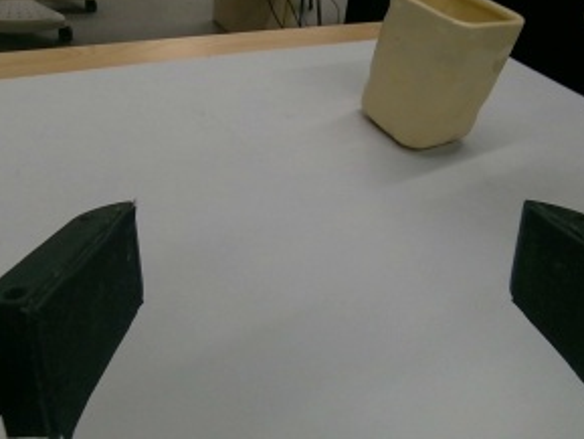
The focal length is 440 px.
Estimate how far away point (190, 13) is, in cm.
209.9
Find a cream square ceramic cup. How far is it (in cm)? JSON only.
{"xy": [449, 35], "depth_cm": 29.9}
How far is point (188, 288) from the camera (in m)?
0.23
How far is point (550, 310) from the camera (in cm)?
8.6
